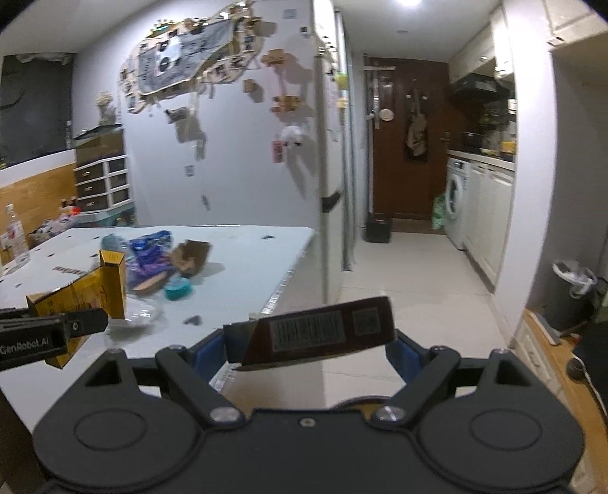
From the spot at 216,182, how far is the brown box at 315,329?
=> About 4.4ft apart.
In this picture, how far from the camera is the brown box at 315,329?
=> That's 0.4ft.
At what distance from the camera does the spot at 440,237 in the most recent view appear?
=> Roughly 8.9ft from the viewpoint.
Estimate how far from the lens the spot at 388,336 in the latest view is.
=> The spot at 388,336 in the latest view sits about 0.4ft away.
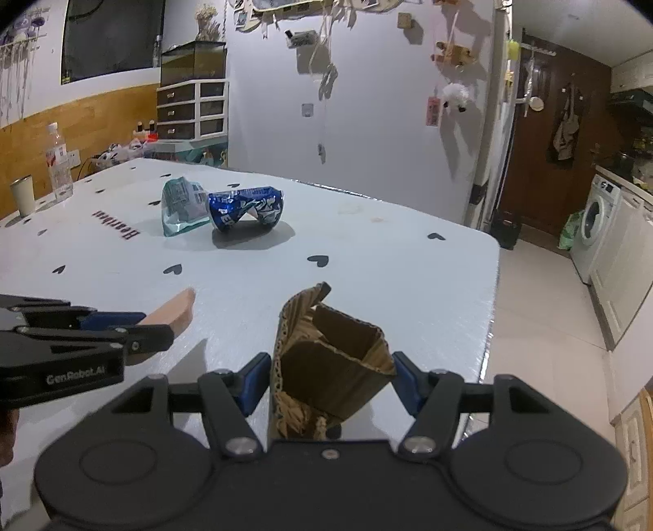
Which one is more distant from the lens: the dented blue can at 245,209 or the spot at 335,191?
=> The spot at 335,191 sits farther back.
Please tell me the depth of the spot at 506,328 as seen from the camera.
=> The camera is 4.5ft from the spot at 506,328.
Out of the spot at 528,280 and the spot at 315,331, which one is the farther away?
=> The spot at 528,280 is further.
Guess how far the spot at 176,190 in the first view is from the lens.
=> Its depth is about 4.5ft.
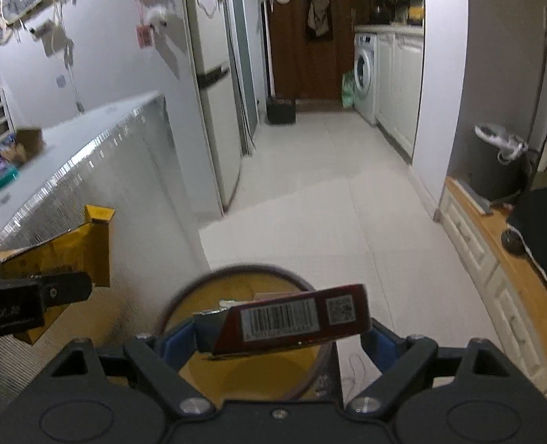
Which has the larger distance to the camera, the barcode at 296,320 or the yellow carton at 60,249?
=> Probably the yellow carton.
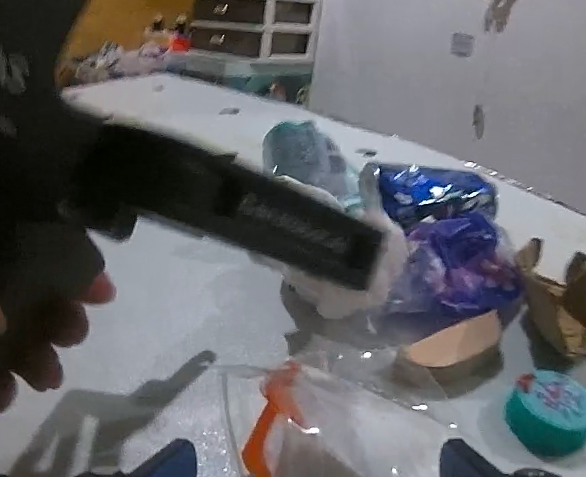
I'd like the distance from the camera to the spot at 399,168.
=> I'd estimate 1.3ft.
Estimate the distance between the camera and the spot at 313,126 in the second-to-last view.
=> Approximately 7.9ft.
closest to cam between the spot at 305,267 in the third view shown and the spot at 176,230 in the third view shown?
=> Going with the spot at 176,230 in the third view shown.
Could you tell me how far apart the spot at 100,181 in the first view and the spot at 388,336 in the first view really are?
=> Somewhere around 5.6ft.
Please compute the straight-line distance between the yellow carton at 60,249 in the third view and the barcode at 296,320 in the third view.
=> I'd say 0.5ft.
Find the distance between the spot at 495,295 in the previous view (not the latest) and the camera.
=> 2.6ft or so.
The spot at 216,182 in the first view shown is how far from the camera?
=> Around 4.3ft.
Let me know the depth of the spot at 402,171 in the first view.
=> Roughly 9.8ft.
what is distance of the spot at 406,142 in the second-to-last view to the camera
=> The depth is 5.6ft.
